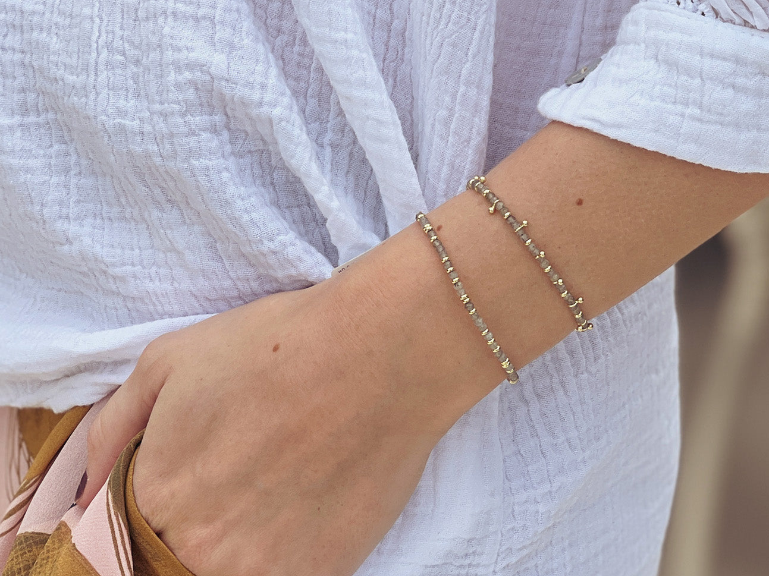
Operator: Can you estimate how long the beaded bracelet at (x=467, y=299) is?
Robot: ~5.6cm
Operator: How far away does the beaded bracelet at (x=467, y=299) sit from the point where this was shot?
Robot: ~26.6cm
